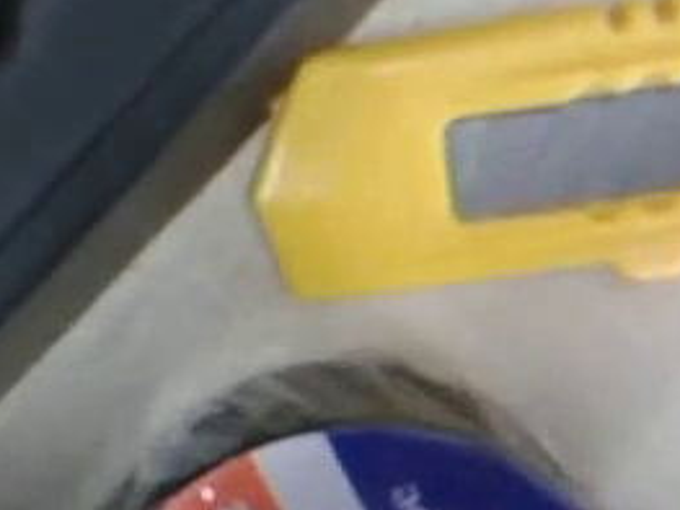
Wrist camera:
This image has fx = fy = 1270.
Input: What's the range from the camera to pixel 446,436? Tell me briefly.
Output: Approximately 10.8 centimetres.
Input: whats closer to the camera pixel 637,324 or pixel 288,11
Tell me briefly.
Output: Pixel 288,11, by the look of it.
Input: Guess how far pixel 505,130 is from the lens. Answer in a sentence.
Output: It's roughly 11.4 centimetres from the lens.
